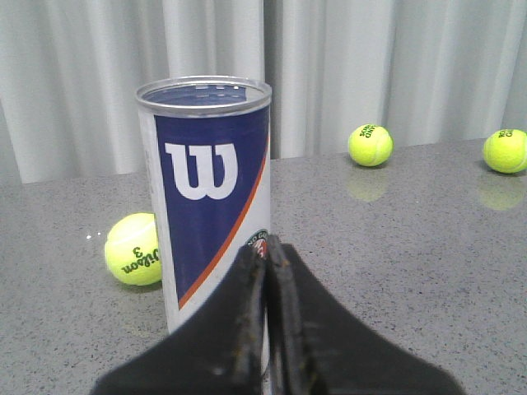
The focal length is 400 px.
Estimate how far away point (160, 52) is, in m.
0.58
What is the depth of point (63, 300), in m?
0.37
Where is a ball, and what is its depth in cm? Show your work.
Position in the image: (130, 247)
Opposite edges: (127, 216), (136, 285)
Span in pixels = sqrt((136 - 127)^2 + (285 - 216)^2) = 70 px
Actual span ≈ 6.2 cm
Depth = focal length * actual span / span in pixels = 400 * 6.2 / 70 = 35.4 cm
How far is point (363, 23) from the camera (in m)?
0.63
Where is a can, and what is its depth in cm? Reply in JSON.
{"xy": [203, 123], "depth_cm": 19.1}
